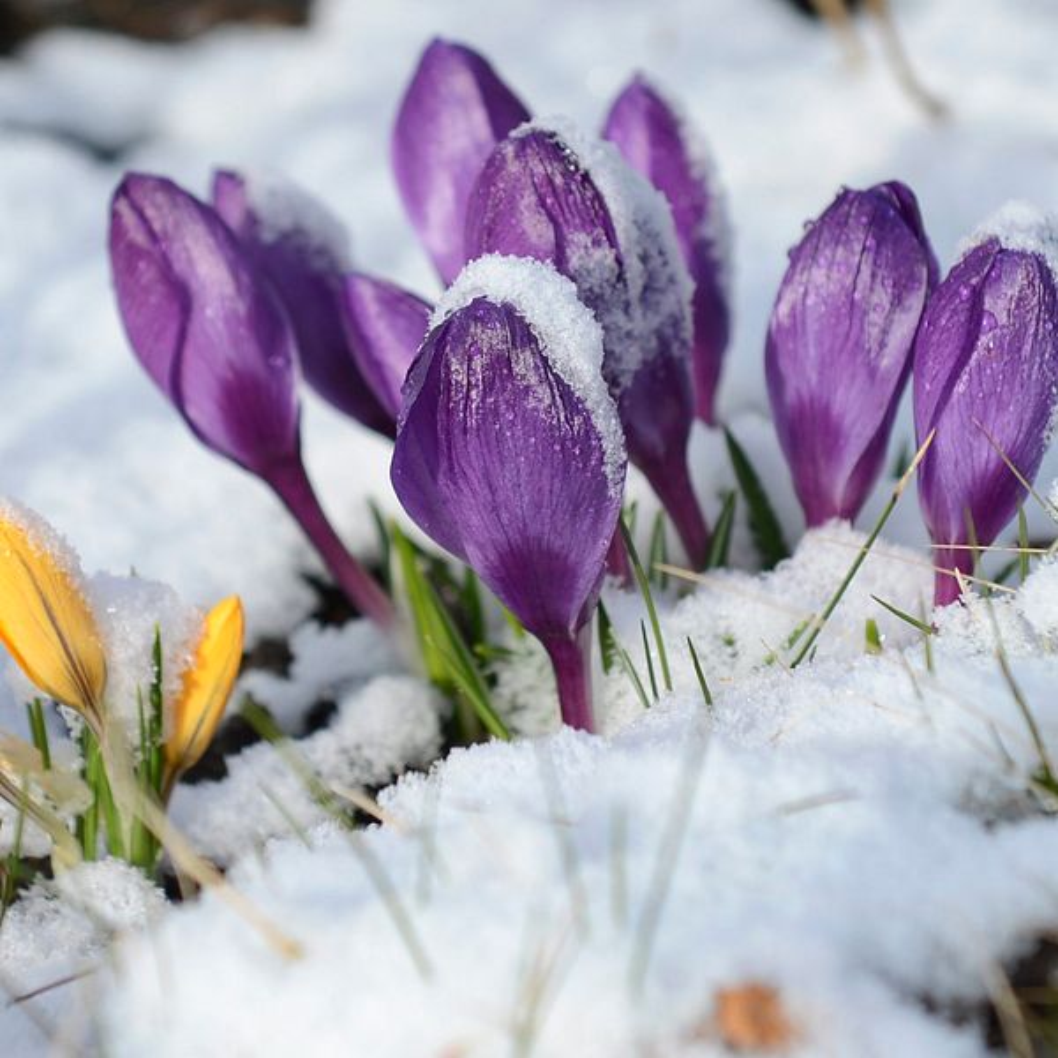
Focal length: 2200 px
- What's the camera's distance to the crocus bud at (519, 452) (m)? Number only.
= 0.258
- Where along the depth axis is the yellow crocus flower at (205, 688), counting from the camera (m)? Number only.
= 0.290
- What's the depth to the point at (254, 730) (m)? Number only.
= 0.326
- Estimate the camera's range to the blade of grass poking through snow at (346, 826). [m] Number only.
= 0.258
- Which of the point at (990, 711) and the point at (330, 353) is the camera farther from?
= point at (330, 353)
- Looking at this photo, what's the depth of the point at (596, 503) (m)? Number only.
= 0.263
